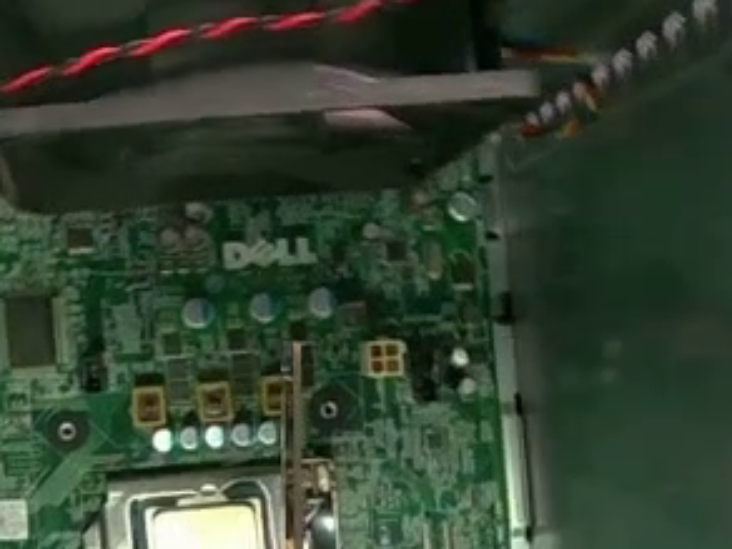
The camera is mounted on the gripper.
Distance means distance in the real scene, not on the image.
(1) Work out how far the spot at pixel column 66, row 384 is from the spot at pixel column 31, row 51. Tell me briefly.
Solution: Roughly 151 mm.
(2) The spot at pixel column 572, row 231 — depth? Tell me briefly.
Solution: The depth is 253 mm.
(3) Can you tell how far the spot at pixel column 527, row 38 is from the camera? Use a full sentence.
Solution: The spot at pixel column 527, row 38 sits about 207 mm away.
